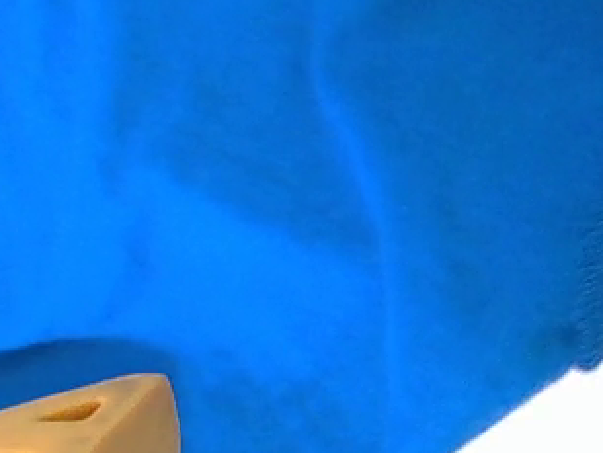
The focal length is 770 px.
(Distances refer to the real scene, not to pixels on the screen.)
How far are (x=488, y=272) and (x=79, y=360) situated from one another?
115 millimetres

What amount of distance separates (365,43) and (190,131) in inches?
1.87

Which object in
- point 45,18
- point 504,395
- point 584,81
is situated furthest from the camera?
point 45,18

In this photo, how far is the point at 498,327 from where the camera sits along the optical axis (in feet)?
0.493

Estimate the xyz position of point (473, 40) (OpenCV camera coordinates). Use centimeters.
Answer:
(3.2, -3.5, 14.0)

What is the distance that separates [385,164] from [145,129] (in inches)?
2.29

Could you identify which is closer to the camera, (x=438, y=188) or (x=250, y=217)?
(x=438, y=188)

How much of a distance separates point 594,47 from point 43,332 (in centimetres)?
15.6

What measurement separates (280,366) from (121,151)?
61 mm

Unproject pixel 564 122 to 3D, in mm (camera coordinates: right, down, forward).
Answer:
(49, -19, 137)

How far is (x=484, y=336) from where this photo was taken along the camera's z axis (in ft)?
0.498

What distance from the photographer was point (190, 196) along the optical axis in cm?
17.8

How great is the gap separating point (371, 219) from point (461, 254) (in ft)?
0.066

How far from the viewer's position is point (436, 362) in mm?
157

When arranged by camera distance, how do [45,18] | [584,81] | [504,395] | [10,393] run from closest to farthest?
[584,81]
[504,395]
[45,18]
[10,393]

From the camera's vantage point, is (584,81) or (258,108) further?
(258,108)

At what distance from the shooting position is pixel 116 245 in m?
0.194

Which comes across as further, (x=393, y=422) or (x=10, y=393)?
(x=10, y=393)

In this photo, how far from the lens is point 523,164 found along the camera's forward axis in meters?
0.142

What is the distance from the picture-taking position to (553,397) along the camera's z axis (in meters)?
0.163

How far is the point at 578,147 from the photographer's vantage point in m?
0.136

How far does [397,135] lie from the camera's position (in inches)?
5.86

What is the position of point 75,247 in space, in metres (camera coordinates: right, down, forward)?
(-0.054, 0.004, 0.200)
